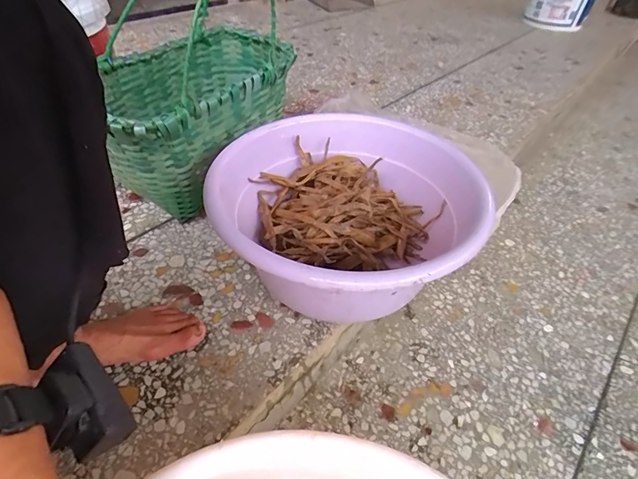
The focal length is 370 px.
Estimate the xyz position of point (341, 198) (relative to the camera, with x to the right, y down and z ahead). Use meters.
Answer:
(0.034, -0.062, 0.567)

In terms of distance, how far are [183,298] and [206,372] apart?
0.418 ft

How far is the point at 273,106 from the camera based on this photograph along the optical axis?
0.72m

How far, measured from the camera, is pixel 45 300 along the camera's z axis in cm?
28.1

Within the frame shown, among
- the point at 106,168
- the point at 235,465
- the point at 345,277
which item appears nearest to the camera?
the point at 235,465

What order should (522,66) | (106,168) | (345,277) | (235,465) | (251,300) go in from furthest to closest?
1. (522,66)
2. (251,300)
3. (345,277)
4. (106,168)
5. (235,465)

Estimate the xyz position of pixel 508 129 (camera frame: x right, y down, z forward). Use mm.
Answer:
(515, -298, 1013)

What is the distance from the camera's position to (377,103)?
3.393ft

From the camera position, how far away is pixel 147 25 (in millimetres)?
1357

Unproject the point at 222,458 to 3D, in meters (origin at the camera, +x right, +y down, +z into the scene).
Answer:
(-0.063, 0.143, 0.244)

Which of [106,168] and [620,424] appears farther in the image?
[620,424]

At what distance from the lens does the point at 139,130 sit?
0.49 metres

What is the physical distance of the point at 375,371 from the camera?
60.8 cm

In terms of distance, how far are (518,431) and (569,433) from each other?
7.7 cm

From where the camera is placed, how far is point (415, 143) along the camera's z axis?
2.002 ft

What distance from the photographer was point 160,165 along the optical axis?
574 mm

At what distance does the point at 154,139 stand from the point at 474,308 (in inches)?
24.51

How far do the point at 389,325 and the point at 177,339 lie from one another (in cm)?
36.1

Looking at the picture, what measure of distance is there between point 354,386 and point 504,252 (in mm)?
474

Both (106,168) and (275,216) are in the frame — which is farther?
(275,216)

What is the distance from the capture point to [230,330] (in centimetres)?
52.0

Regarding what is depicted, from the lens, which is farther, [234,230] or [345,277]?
[234,230]

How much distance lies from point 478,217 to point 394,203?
0.427 feet
